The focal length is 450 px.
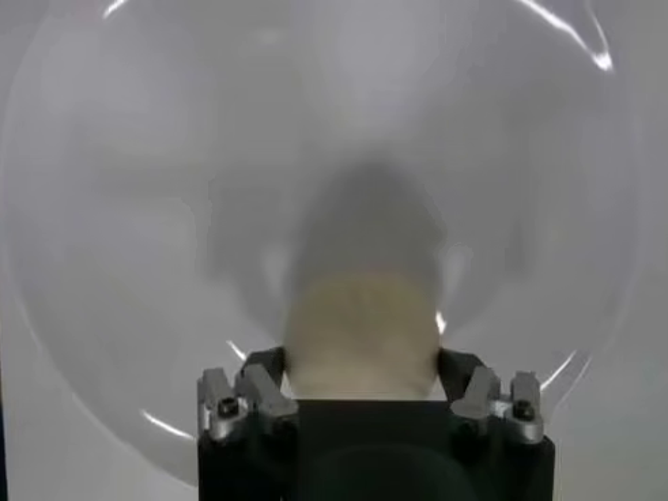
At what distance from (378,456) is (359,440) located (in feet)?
0.040

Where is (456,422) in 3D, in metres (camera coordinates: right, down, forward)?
(0.041, 0.058, 0.149)

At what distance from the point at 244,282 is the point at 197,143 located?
0.258 feet

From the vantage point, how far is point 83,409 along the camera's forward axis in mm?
250

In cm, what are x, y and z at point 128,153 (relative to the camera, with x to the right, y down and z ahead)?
(-10.9, -5.2, 23.8)

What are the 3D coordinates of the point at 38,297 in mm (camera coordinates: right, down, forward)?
(-162, 26, 244)

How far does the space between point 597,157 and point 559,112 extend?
0.032m

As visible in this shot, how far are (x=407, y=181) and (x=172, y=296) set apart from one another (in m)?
0.144

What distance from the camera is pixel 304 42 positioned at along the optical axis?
0.236 metres

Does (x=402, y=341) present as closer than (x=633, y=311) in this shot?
Yes

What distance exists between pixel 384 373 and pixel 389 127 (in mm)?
129

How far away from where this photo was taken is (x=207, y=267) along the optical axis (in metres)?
0.245

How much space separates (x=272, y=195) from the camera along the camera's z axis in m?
0.243

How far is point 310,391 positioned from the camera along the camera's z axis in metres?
0.219

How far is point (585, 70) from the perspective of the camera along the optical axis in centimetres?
23.0

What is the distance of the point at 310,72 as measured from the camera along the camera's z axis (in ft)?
0.778

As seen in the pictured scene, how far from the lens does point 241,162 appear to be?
0.241m

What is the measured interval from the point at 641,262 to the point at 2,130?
14.26 inches

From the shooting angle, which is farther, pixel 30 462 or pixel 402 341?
pixel 30 462

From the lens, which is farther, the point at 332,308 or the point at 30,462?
the point at 30,462

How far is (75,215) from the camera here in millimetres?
239
